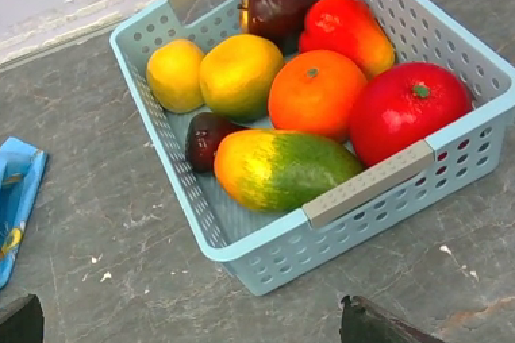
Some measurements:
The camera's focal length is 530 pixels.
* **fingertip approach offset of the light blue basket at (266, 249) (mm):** 120
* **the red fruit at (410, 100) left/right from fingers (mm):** right 137
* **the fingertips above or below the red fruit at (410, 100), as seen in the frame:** below
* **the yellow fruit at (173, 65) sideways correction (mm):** left 17
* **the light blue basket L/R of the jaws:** right
